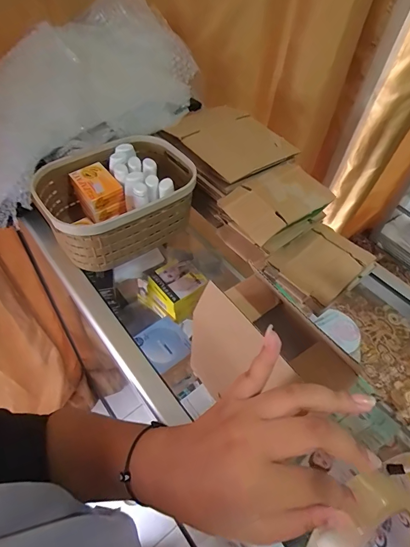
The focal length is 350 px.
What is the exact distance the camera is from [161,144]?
531 mm

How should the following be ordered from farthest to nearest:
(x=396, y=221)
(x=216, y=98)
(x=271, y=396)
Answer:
(x=396, y=221), (x=216, y=98), (x=271, y=396)

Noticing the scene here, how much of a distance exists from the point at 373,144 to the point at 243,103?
526 millimetres

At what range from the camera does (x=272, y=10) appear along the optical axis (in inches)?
28.70

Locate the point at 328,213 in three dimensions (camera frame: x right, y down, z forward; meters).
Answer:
(0.498, -0.245, 1.397)

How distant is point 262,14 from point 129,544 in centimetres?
94.1

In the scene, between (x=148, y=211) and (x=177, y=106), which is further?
(x=177, y=106)

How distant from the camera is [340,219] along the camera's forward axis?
139.0cm

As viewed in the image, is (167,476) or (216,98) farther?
(216,98)

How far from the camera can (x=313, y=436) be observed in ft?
0.66

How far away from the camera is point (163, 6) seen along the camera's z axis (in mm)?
626

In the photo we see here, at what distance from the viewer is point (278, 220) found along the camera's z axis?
455mm

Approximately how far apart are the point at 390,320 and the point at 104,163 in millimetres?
1570

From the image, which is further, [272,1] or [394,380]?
[394,380]

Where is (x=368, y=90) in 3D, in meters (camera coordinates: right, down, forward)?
(0.406, -0.455, 0.845)

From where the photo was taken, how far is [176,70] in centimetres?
61.7

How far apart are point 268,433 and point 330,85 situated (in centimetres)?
79.2

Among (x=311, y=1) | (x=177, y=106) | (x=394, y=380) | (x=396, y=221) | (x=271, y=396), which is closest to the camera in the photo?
(x=271, y=396)

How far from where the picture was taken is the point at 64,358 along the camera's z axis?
116.7 cm

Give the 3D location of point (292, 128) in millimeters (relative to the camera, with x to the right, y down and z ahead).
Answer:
(213, -355, 832)

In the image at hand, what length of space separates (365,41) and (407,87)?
303 millimetres

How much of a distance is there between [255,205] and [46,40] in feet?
1.31

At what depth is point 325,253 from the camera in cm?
48.3
